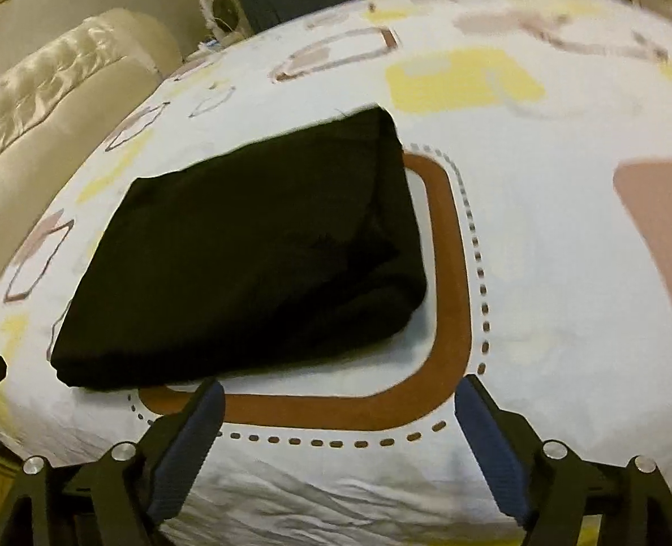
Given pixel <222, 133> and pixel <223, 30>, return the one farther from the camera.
Pixel <223, 30> is deeper.
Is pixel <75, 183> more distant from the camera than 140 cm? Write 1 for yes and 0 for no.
0
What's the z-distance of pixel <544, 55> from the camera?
Around 33.5 cm.
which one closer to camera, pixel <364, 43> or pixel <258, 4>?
Pixel <364, 43>, it seems.
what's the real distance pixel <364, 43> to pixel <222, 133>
My estimate is 33.7 cm.
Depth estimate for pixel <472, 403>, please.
Pixel <472, 403> sits about 10.1 cm away.
